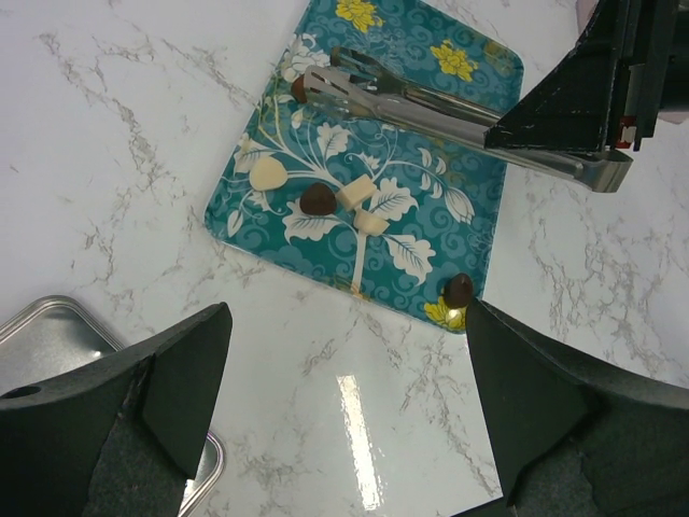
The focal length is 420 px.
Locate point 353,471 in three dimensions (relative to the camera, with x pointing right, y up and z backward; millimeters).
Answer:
(3, -172, -341)

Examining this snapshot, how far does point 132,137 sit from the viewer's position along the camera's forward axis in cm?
36.6

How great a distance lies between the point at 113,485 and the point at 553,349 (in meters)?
0.10

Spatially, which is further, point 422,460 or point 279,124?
point 279,124

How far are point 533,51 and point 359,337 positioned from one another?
464 millimetres

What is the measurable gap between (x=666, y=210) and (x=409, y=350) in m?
0.43

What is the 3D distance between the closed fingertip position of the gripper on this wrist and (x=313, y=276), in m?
0.23

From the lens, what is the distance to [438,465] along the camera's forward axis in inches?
14.30

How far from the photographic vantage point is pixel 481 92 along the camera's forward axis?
0.50 meters

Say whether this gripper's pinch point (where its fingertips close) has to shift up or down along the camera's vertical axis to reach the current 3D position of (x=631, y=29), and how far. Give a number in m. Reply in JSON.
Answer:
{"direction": "up", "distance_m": 0.145}

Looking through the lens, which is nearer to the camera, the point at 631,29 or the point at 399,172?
the point at 631,29

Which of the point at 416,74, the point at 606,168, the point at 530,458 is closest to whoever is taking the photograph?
the point at 530,458

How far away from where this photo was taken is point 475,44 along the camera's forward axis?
524 millimetres

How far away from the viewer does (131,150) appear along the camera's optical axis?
363mm

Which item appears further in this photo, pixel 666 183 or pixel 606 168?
pixel 666 183

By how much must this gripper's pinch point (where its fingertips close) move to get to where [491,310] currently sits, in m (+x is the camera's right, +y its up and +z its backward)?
(0.044, 0.003, 0.023)

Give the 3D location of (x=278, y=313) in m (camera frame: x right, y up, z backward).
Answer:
(-0.061, -0.046, -0.360)

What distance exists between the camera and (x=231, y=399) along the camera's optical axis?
33.0cm

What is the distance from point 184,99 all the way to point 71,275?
186 millimetres

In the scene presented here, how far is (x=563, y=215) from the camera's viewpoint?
1.611ft

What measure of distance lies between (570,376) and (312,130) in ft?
1.24

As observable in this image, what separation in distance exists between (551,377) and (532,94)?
0.25 metres

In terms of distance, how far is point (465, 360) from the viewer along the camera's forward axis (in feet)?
1.31

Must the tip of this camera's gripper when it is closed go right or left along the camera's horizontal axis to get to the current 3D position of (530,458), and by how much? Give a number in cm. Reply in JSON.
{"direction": "right", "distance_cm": 4.3}

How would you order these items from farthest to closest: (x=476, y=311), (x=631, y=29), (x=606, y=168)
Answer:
1. (x=606, y=168)
2. (x=631, y=29)
3. (x=476, y=311)

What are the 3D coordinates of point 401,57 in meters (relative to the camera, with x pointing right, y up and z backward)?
(0.058, 0.232, -0.481)

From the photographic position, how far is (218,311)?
0.14 metres
